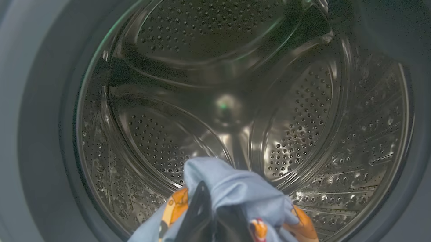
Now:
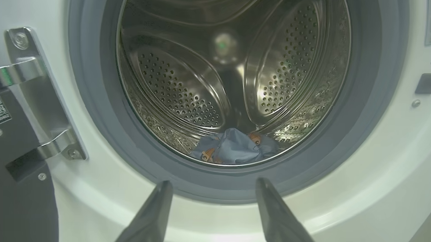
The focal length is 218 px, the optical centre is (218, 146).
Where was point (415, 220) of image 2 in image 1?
out of view
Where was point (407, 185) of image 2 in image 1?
out of view
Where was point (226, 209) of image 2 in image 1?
out of view
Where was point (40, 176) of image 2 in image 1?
out of view
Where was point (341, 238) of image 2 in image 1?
out of view
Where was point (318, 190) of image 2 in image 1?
out of view
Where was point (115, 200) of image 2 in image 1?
out of view
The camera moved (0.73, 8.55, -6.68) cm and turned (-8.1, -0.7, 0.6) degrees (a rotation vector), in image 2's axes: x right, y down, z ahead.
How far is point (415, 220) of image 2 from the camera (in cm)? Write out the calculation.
Same point in image 1: out of view, so can't triangulate
Depth ≈ 31.4 cm
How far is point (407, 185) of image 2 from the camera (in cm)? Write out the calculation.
Same point in image 1: out of view, so can't triangulate
Depth ≈ 26.9 cm
